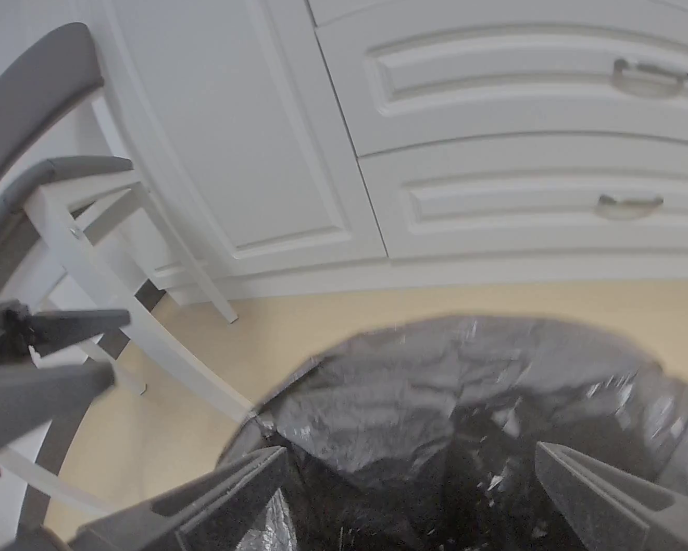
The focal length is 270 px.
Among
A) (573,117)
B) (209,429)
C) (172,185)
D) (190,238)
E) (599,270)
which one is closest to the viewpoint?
(573,117)

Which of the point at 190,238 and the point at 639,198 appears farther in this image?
the point at 190,238

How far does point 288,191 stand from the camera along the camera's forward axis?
0.458m

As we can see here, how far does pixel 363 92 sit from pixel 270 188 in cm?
22.1

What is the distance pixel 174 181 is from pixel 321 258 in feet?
1.143

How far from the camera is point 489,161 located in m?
0.317

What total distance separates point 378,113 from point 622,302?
19.17 inches

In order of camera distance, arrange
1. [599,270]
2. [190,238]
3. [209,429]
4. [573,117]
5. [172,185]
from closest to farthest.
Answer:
1. [573,117]
2. [599,270]
3. [209,429]
4. [172,185]
5. [190,238]

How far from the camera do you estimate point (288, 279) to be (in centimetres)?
62.1

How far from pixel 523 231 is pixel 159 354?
502 mm

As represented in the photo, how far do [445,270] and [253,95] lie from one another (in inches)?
16.59

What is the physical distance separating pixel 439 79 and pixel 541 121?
0.447 ft

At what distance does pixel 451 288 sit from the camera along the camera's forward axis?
1.578ft

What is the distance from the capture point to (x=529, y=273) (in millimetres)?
405

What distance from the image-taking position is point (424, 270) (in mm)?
482

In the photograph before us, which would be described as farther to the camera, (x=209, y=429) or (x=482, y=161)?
(x=209, y=429)

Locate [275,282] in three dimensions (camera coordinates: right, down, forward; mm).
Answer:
(-160, 15, 642)

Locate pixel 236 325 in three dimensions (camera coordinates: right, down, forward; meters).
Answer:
(-0.271, 0.117, 0.661)

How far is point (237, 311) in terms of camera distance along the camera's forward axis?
70.3 cm

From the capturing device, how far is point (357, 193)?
42.0cm

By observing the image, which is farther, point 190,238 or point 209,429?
point 190,238

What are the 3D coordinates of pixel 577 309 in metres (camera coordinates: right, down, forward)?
(0.376, 0.044, 0.332)

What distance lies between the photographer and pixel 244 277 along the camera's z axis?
0.664 meters
